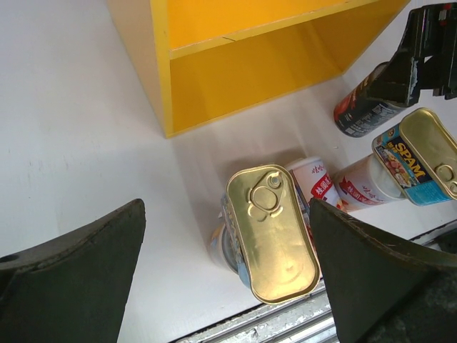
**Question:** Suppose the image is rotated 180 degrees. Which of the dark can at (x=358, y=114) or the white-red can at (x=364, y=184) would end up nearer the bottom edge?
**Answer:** The dark can.

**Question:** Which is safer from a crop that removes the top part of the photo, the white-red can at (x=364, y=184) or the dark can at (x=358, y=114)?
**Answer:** The white-red can.

